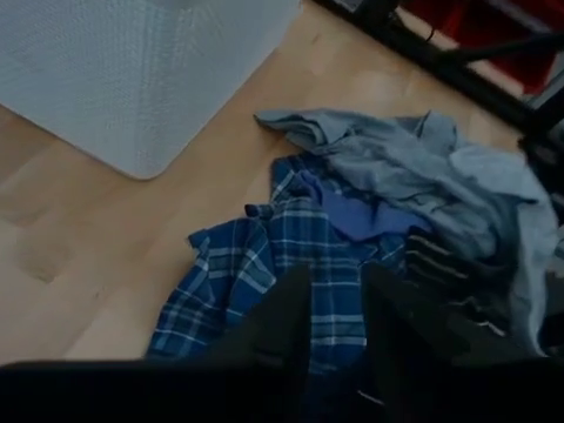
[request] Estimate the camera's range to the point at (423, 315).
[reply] 71 millimeters
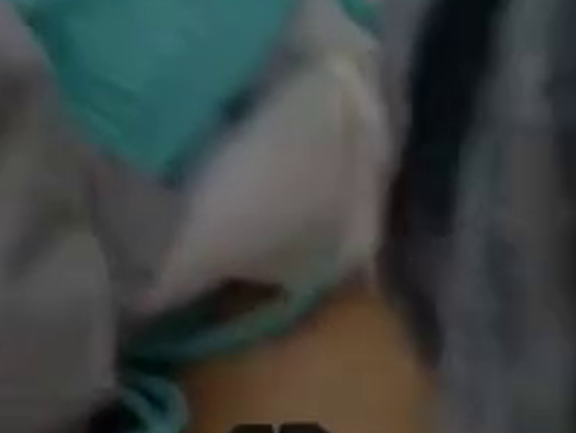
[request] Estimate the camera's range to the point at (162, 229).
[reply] 278 millimeters
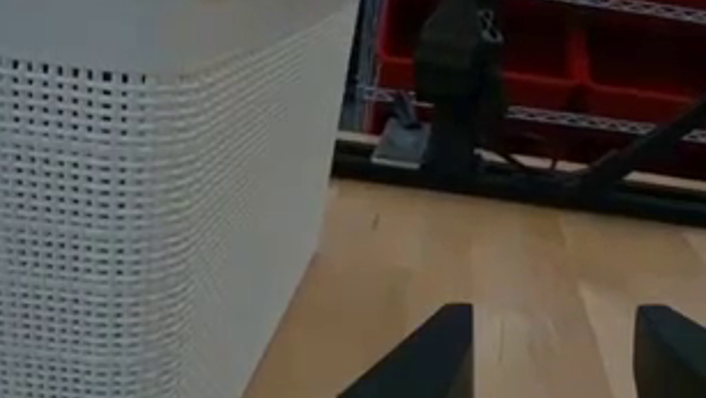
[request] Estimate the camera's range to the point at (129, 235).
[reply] 239 millimeters
